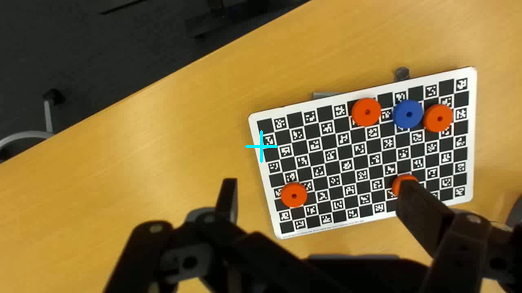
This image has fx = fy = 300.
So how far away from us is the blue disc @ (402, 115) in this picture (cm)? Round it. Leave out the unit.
39
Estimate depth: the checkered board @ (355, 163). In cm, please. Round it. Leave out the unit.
42
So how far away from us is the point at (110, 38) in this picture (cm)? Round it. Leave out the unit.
128
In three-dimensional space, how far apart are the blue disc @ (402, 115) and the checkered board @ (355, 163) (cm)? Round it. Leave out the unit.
9
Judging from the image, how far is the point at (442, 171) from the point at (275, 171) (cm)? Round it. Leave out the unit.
24
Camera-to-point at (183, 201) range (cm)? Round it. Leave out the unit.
44
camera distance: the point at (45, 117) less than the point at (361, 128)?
no
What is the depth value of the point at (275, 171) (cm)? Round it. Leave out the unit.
42
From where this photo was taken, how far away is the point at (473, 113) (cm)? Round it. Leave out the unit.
40
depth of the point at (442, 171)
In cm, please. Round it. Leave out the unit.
43
